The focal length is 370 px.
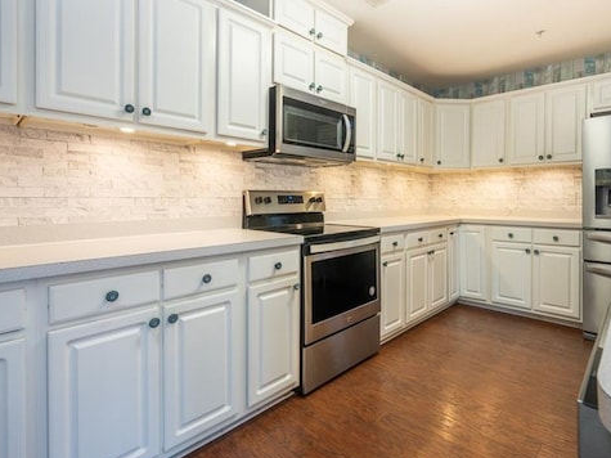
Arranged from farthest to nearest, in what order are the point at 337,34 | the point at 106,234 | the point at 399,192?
the point at 399,192
the point at 337,34
the point at 106,234

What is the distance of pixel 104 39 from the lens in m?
1.64

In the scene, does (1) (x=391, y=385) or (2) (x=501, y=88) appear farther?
(2) (x=501, y=88)

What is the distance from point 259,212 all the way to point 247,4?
136 centimetres

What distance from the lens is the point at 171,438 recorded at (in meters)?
1.58

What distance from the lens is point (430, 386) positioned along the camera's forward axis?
2.21 metres

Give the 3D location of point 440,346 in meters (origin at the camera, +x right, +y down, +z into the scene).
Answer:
(1.04, 0.91, 2.79)

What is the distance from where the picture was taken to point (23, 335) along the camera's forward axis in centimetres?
123

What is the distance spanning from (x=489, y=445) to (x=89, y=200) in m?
2.22

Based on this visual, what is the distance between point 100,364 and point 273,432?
34.9 inches

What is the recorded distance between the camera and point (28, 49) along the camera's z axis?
1464 millimetres

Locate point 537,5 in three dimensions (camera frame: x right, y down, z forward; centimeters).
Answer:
(165, -159, 257)

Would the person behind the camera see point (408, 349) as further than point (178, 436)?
Yes

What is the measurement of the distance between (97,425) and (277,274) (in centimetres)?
97

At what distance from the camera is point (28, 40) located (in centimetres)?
146

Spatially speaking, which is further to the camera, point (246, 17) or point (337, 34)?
point (337, 34)

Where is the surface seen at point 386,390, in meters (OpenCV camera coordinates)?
(0.49, 0.96, 2.18)

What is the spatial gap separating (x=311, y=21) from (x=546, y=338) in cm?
301

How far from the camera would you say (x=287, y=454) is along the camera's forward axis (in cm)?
166

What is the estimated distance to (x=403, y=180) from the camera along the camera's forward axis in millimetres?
4045

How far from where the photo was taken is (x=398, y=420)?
6.18ft

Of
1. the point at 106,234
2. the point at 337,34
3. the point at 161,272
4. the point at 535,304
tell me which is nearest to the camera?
the point at 161,272
